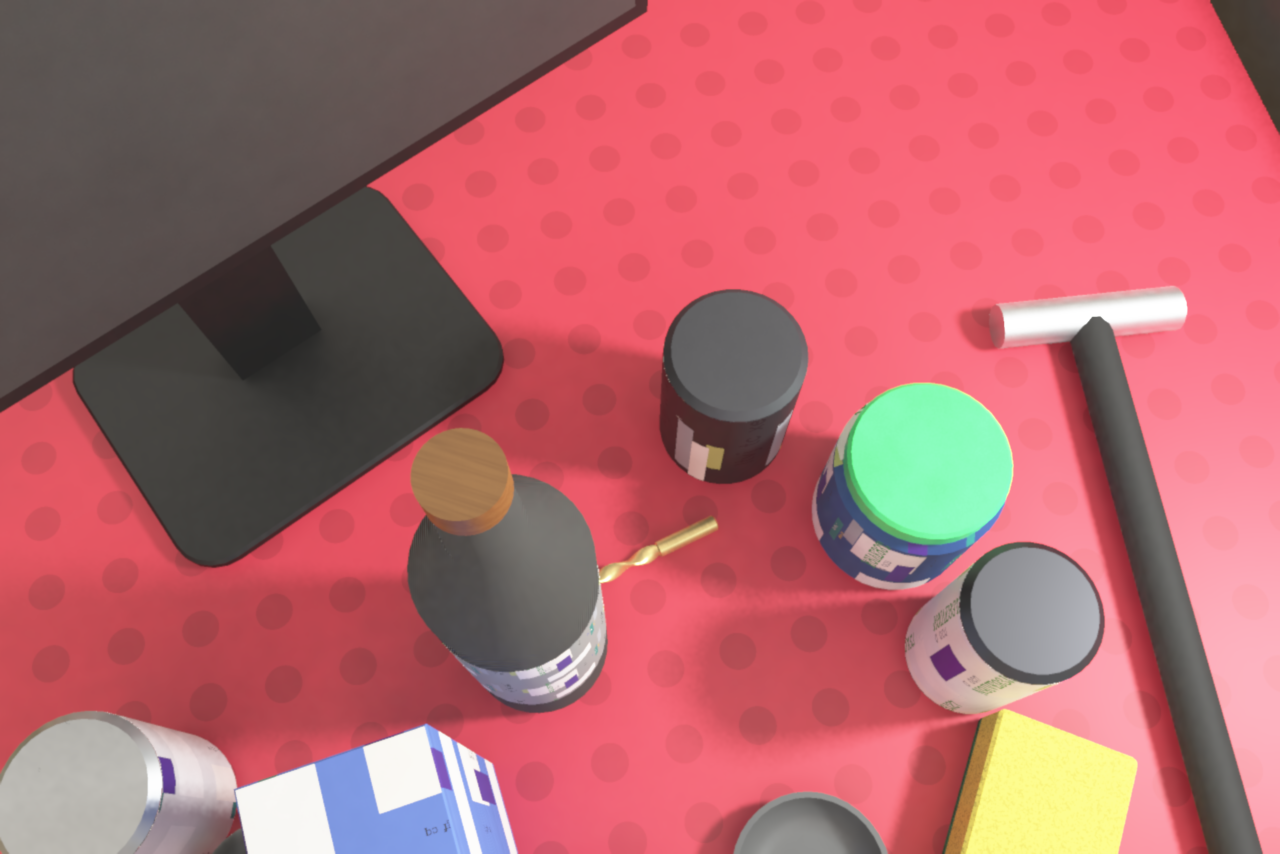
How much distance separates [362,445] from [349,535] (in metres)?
0.053

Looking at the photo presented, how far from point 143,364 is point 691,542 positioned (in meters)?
0.344

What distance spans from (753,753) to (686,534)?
0.124 metres

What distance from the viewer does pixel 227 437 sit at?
0.661 meters

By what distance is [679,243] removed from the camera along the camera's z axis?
28.28 inches

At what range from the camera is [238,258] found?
0.566 metres

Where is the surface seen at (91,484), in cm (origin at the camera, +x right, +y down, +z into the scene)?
(-32.0, 3.4, 66.2)

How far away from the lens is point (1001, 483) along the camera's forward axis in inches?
21.78

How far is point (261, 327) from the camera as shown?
0.643 m

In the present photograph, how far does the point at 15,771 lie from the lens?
500 mm

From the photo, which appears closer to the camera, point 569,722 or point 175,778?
point 175,778

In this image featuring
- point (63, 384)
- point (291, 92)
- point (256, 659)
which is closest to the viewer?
point (291, 92)

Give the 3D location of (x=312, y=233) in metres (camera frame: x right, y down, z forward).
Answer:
(-0.205, -0.121, 0.709)

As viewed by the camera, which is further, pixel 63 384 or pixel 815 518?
pixel 63 384

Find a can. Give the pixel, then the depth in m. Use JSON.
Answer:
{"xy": [1005, 629], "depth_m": 0.510}

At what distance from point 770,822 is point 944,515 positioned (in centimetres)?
18.5

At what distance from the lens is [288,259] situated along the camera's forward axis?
0.703 meters

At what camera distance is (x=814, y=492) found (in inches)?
25.57
